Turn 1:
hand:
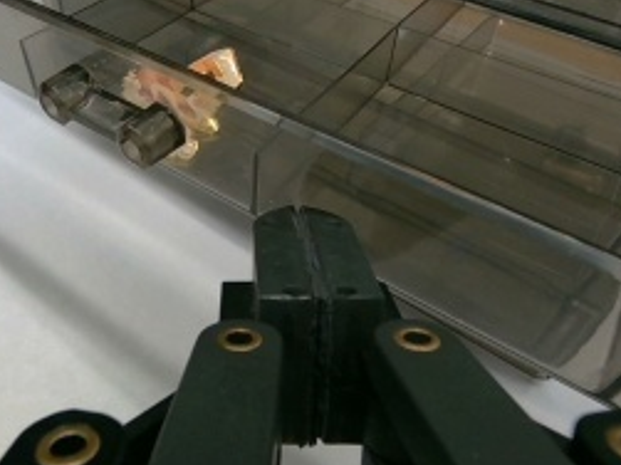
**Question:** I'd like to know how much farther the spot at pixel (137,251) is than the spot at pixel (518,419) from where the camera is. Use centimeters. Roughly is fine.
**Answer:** 13

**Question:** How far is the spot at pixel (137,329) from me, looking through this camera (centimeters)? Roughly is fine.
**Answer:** 17

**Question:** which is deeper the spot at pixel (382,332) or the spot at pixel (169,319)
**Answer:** spot at pixel (169,319)

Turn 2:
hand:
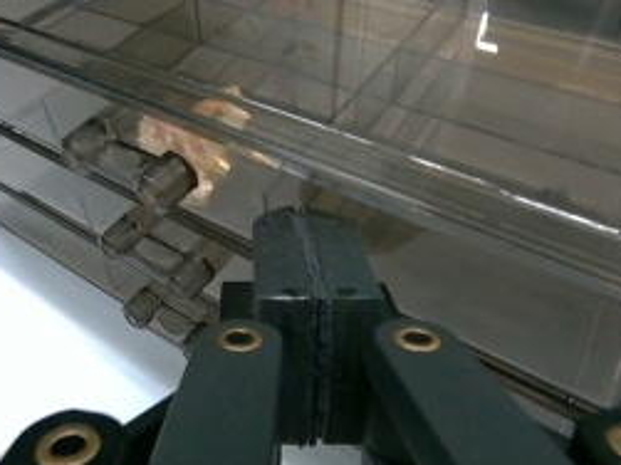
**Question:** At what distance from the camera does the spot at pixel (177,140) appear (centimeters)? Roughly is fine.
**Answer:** 10

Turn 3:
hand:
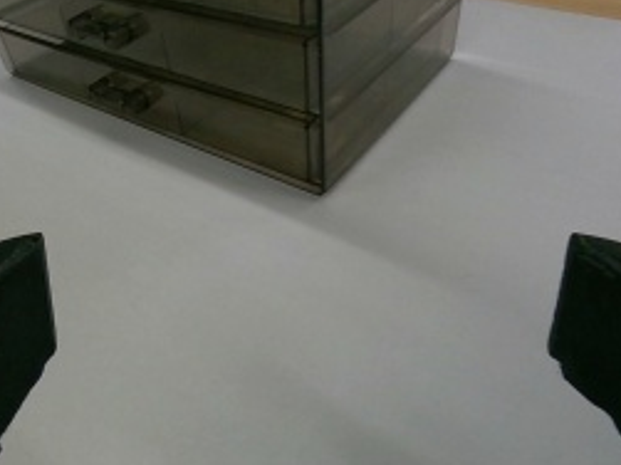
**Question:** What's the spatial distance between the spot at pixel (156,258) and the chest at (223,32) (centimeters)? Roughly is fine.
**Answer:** 9

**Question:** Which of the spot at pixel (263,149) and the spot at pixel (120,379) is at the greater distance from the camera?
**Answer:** spot at pixel (263,149)

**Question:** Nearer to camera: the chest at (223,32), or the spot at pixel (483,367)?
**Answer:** spot at pixel (483,367)

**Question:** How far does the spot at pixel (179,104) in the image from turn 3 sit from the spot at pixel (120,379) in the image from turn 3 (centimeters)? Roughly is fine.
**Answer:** 13

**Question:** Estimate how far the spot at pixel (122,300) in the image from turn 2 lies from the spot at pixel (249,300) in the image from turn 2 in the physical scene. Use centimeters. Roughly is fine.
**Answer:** 13

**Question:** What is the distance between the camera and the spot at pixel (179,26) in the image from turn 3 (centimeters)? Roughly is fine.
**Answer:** 21

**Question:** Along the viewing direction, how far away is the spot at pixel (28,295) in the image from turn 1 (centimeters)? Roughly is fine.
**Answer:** 17

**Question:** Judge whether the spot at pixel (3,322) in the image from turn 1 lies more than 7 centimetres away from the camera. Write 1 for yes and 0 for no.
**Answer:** 1

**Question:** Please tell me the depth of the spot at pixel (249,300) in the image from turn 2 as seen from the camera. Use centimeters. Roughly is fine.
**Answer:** 9

